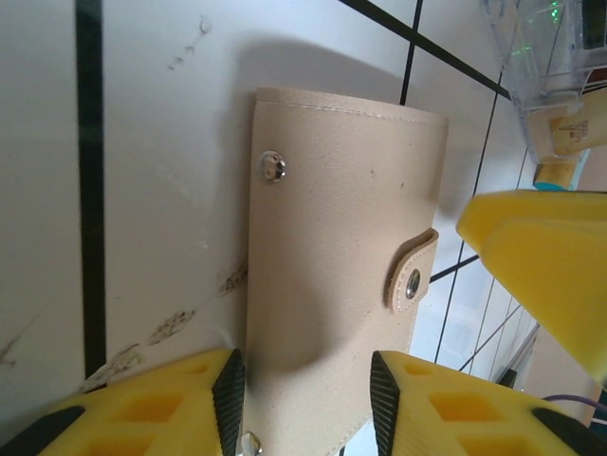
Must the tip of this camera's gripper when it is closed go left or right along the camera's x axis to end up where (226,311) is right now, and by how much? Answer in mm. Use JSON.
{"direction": "left", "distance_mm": 20}

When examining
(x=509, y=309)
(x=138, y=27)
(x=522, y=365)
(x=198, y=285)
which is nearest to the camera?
(x=138, y=27)

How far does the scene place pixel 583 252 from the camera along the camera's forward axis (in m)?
0.086

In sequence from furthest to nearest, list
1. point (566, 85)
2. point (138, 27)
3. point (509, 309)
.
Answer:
1. point (509, 309)
2. point (566, 85)
3. point (138, 27)

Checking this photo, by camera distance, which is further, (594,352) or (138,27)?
(594,352)

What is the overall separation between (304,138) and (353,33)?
0.147 ft

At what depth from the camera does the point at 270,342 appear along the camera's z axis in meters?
0.089

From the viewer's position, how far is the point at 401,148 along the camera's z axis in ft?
0.313

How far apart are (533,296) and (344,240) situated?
0.170 feet

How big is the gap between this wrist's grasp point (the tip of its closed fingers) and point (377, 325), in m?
0.029

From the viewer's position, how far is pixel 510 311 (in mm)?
403

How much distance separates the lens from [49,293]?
61 mm

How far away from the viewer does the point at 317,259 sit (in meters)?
0.085

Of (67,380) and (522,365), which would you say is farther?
(522,365)

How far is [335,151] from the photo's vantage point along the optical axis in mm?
79

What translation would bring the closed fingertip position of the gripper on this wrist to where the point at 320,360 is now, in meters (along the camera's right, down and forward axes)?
(0.003, -0.001, 0.003)

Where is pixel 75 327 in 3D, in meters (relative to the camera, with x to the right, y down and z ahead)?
(-0.040, 0.017, 0.066)

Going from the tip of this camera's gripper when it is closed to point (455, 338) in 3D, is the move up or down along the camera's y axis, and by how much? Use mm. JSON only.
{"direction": "down", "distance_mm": 41}

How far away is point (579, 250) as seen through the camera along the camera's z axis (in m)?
0.087

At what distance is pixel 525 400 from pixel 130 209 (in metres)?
0.078

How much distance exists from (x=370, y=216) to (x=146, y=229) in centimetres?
5.2

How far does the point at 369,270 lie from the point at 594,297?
0.169 ft

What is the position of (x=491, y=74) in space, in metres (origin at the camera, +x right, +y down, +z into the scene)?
(0.094, -0.077, 0.185)

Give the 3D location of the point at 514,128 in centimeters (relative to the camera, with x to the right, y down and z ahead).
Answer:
(13.7, -6.5, 23.9)

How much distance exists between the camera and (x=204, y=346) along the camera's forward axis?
0.088m

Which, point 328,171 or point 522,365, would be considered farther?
point 522,365

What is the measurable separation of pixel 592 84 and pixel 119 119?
10.32 inches
